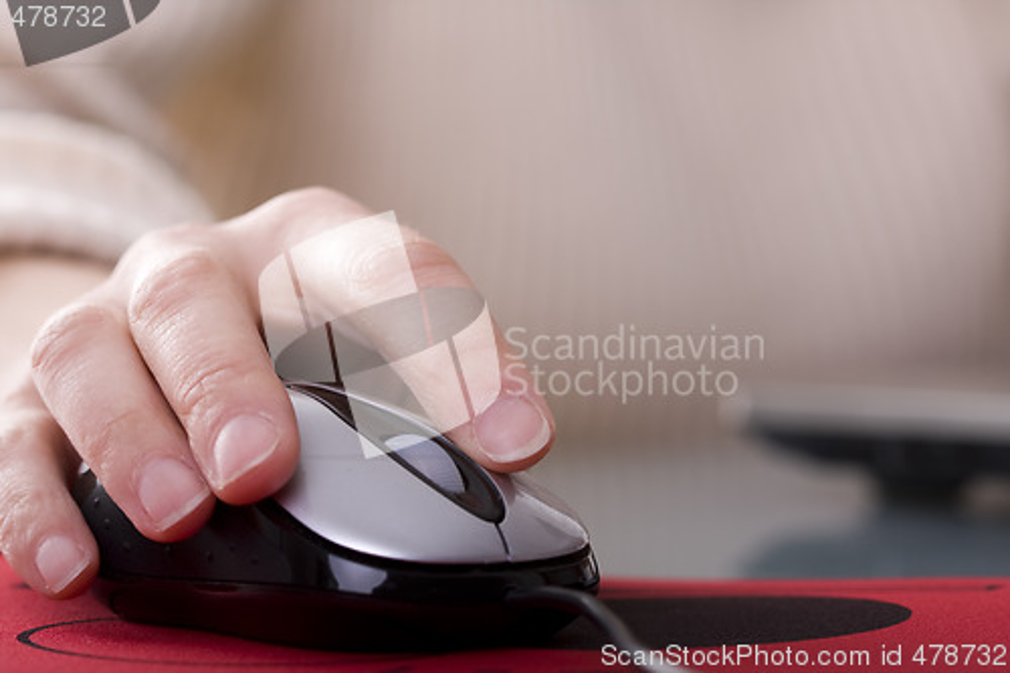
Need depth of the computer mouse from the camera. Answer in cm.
29.4

